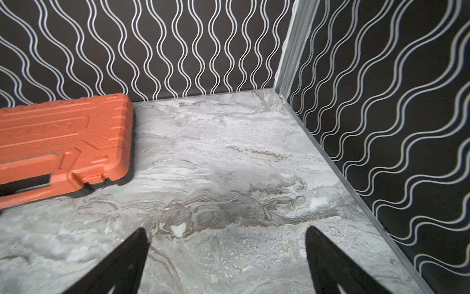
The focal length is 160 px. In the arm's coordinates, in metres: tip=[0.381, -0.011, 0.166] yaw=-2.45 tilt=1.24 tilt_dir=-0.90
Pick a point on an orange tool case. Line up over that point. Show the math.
Orange tool case: pixel (66, 142)
Going straight down, the gripper lands at: (222, 279)
Gap right in the picture ≈ -0.253 m
Gap up in the picture ≈ 0.151 m
Picture right, in the arm's axes = (cos(yaw), sin(yaw)) = (cos(-2.45), sin(-2.45)) = (-0.770, -0.638)
Picture up, in the arm's axes = (-sin(yaw), cos(yaw)) = (0.638, -0.770)
Move = gap right × picture right + gap up × picture up = -0.253 × (-0.770, -0.638) + 0.151 × (0.638, -0.770) = (0.291, 0.045) m
Target = tip + move = (0.381, -0.011) + (0.291, 0.045) = (0.672, 0.034) m
Distance to move = √(0.291² + 0.045²) = 0.294 m
Lined up already (within 0.02 m)? 0.294 ≥ 0.02, so no
